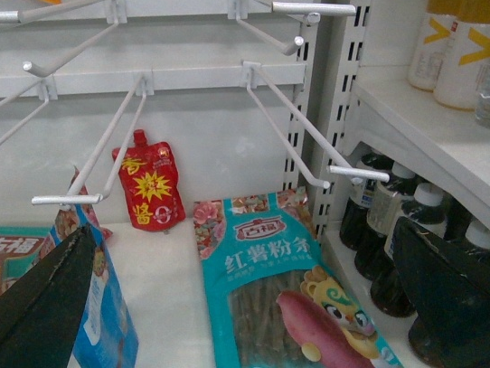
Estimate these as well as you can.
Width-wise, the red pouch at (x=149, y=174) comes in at 9.1 cm.
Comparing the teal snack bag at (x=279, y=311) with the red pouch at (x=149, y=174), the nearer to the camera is the teal snack bag.
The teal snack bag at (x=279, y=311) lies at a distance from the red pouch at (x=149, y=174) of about 28.5 cm.
